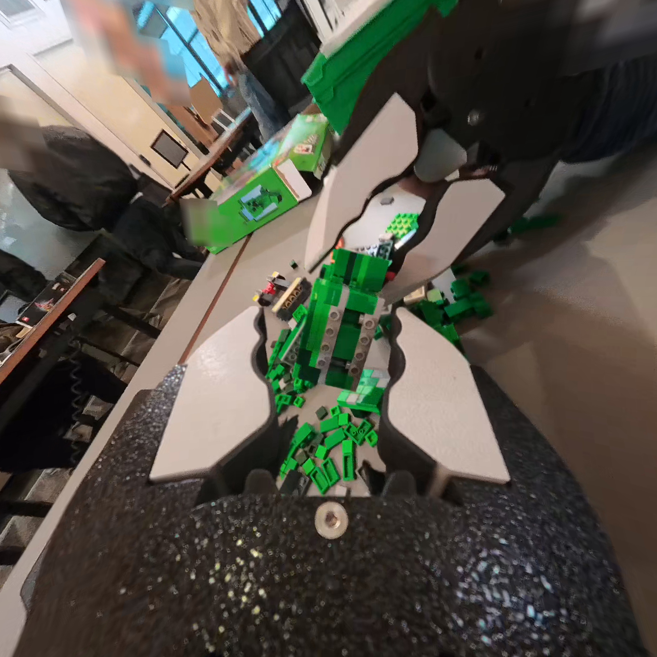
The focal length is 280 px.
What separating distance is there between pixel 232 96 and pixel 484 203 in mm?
5422

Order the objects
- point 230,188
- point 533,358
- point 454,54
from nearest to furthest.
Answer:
point 454,54 → point 533,358 → point 230,188

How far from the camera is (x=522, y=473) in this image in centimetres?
6.1

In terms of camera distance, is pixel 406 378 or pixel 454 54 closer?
pixel 406 378

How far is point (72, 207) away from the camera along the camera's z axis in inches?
56.94

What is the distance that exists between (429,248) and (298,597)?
144mm

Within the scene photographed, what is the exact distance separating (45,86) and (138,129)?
0.93m

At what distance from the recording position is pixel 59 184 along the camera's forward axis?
4.552ft

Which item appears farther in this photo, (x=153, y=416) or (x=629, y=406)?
(x=629, y=406)

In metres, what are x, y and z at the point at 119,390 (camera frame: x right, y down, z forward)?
(-1.372, 0.406, 1.811)

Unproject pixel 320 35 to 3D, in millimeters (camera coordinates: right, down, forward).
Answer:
(-93, -3387, 3189)

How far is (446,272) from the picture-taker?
218mm

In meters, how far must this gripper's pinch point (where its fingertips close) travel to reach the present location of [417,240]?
0.06

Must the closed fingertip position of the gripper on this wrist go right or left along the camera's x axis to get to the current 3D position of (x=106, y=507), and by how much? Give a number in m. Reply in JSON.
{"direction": "left", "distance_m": 0.044}

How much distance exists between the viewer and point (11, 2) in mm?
2934

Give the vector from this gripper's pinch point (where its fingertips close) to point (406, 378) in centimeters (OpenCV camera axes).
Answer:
(2.4, 2.5, -5.9)

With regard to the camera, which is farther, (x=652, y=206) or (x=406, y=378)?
(x=652, y=206)

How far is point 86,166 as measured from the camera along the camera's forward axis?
1445 millimetres

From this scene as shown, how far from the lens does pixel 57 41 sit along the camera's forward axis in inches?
125.97

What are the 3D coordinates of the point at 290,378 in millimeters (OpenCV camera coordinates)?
(-34, 44, 243)

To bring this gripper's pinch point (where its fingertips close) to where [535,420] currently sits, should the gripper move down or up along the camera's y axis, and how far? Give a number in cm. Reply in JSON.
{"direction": "down", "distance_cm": 5.5}

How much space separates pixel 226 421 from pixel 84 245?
4.31 m

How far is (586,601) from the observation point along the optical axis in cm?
4.4

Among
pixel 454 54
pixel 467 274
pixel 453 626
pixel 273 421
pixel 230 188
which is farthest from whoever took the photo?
pixel 230 188

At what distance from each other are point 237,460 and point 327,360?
0.07 metres

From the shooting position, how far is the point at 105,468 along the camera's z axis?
6.1 centimetres

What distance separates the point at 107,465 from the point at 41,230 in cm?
427.6
